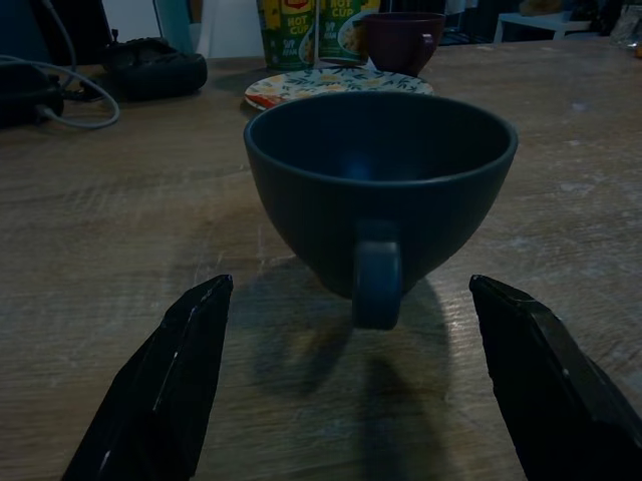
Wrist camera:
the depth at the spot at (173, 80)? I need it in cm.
That's 43.7 centimeters.
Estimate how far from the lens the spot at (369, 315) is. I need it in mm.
That's 105 millimeters.
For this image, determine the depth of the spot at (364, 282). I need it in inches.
Somewhere near 4.0 inches.
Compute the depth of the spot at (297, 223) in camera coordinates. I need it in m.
It's about 0.132 meters away.
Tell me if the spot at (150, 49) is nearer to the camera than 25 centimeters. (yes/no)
No.
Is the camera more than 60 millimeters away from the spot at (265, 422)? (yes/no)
Yes.
